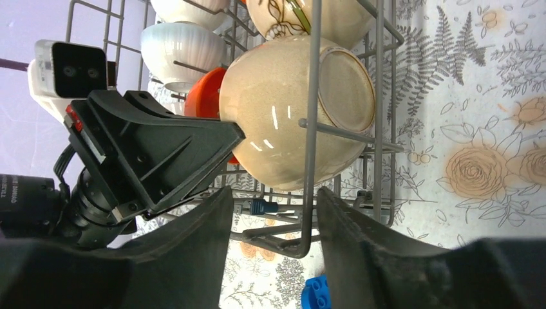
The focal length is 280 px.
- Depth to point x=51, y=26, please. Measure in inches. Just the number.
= 25.2
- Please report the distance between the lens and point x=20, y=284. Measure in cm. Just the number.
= 3.1
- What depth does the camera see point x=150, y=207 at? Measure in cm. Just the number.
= 19.2
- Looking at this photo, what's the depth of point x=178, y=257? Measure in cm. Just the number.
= 6.7
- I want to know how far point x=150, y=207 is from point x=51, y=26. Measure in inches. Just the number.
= 28.0
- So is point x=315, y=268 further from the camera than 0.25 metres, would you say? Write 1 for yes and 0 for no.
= 1
